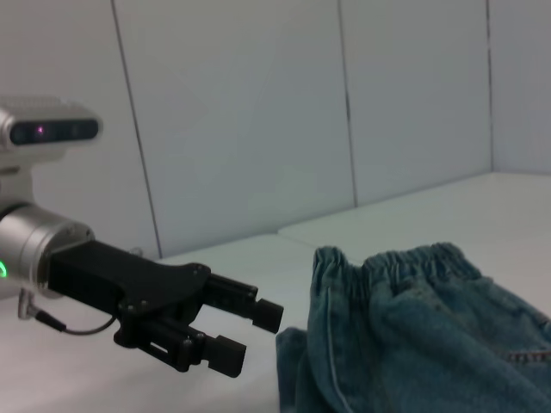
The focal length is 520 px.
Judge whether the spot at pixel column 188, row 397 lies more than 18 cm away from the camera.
yes
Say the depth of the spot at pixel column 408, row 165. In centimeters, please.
105.7
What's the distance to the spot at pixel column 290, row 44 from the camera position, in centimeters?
88.9
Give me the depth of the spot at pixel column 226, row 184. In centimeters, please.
88.1
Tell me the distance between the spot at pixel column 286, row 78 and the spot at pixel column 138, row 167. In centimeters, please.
29.3
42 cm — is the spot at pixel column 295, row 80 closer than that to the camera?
no
